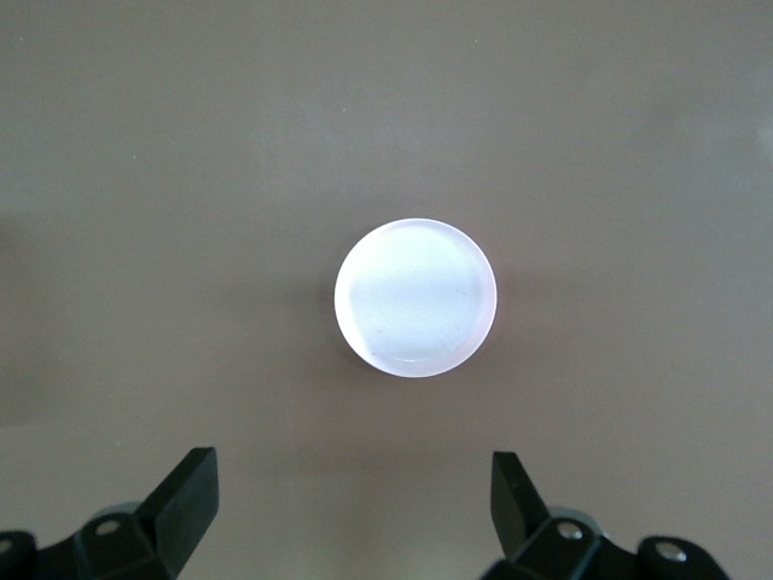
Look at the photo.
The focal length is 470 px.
The TCP must translate sideways to align with the plate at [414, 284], by forty-four millimetres to the right.
The gripper's remaining advance to be level with the plate is three hundred eighty-six millimetres.
